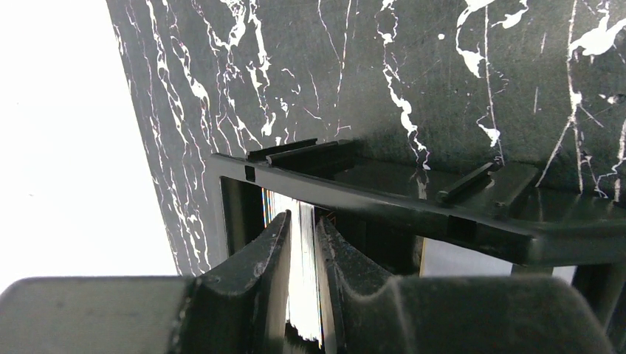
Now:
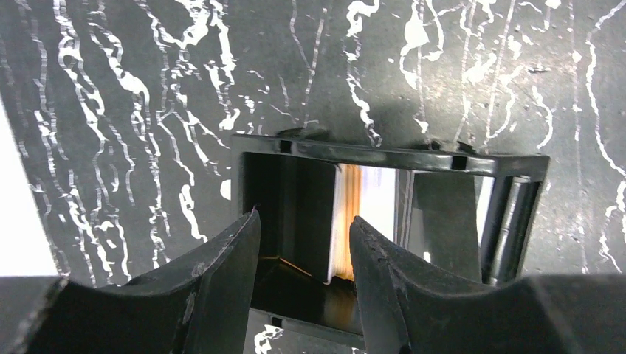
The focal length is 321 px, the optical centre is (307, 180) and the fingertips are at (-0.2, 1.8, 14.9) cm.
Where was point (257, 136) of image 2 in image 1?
[231, 159]
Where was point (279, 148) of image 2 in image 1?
[245, 174]
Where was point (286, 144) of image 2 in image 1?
[249, 170]
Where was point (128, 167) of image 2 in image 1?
[201, 168]
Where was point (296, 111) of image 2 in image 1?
[327, 115]
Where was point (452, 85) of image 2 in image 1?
[547, 67]
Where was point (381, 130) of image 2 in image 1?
[428, 140]
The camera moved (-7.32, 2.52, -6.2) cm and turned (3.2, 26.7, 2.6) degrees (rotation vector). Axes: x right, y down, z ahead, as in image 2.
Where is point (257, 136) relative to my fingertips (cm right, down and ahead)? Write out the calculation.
Match in image 1: (231, 159)
Lens distortion: small
Corrected for the turn = (231, 159) rotated by (-3.2, -26.7, -2.6) degrees = (37, 183)
Parallax in x = 37 - 257 = -220 px
Pixels from centre = 37 - 307 = -270 px
Depth = (focal length * move right - pixels from centre * move ahead) / parallax = (321 * (-7.32) - (-270) * (-6.2)) / (-220) = (-2349.72 - 1674) / (-220) = -4023.72 / (-220) = 18.3 cm
Right of the camera = (x - centre x) * depth / focal length = (257 - 307) * 18.3 / 321 = -2.9 cm
Down from the camera = (y - centre y) * depth / focal length = (136 - 180) * 18.3 / 321 = -2.5 cm
Offset = (right, down, depth) - fingertips = (-2.9, -2.5, 18.3) - (-0.2, 1.8, 14.9) = (-2.7, -4.3, 3.4) cm
Between the fingers? no
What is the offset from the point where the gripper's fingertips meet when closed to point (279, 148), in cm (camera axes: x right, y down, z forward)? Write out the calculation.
Match in image 1: (245, 174)
Lens distortion: small
Corrected for the turn = (245, 174) rotated by (-3.2, -26.7, -2.6) degrees = (60, 201)
Parallax in x = 60 - 279 = -219 px
Pixels from centre = 60 - 307 = -247 px
Depth = (focal length * move right - pixels from centre * move ahead) / parallax = (321 * (-7.32) - (-247) * (-6.2)) / (-219) = (-2349.72 - 1531.4) / (-219) = -3881.12 / (-219) = 17.7 cm
Right of the camera = (x - centre x) * depth / focal length = (279 - 307) * 17.7 / 321 = -1.5 cm
Down from the camera = (y - centre y) * depth / focal length = (148 - 180) * 17.7 / 321 = -1.8 cm
Offset = (right, down, depth) - fingertips = (-1.5, -1.8, 17.7) - (-0.2, 1.8, 14.9) = (-1.3, -3.6, 2.8) cm
Between the fingers? no
